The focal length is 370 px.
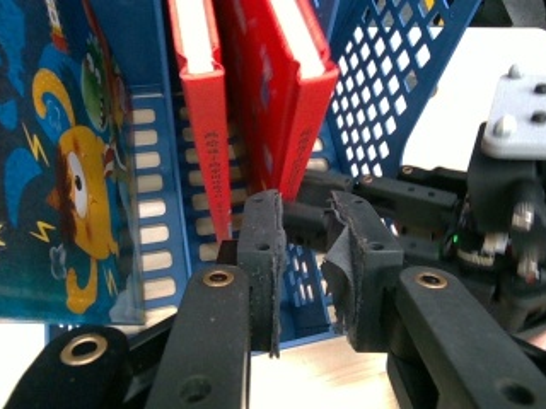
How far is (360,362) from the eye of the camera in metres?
0.321

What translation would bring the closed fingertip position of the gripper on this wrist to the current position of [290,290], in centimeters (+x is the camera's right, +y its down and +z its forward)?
(0.6, 6.6, 20.4)

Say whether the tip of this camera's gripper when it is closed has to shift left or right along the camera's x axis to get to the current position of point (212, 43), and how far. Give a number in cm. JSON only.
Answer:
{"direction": "left", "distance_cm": 2.6}

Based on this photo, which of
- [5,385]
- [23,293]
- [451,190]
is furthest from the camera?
[5,385]

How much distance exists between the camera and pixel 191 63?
3.78 inches

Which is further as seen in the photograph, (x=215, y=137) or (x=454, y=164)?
(x=454, y=164)

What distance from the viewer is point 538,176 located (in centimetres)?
11.6

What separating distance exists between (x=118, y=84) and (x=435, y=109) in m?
0.346

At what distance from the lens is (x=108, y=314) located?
0.714 ft

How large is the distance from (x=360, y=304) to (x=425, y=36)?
218 mm

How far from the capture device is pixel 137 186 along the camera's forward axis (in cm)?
33.4

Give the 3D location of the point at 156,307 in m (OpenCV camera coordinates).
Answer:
(-0.096, 0.085, 0.304)

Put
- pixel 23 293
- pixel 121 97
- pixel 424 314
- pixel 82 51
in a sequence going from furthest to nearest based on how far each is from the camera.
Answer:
pixel 121 97 → pixel 82 51 → pixel 23 293 → pixel 424 314

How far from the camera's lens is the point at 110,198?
0.251m

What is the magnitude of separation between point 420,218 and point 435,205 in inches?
0.52

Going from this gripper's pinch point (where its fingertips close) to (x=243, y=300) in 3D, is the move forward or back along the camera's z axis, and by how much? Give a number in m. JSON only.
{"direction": "back", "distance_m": 0.047}

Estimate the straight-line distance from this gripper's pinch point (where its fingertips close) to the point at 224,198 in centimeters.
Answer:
8.0

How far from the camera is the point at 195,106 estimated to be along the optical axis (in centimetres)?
10.7

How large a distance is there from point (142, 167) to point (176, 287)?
0.115 metres

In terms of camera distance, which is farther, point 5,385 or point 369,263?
point 5,385

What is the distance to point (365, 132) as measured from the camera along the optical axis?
0.339m

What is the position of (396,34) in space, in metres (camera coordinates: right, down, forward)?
(0.090, -0.124, 0.268)

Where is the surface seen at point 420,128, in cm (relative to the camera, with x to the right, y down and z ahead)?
(16.8, -8.7, 42.2)

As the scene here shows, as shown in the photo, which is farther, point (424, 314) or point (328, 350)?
point (328, 350)

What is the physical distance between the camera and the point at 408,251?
15.5 centimetres

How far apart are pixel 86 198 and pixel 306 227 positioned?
12.5 centimetres

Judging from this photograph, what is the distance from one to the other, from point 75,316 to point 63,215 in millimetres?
49
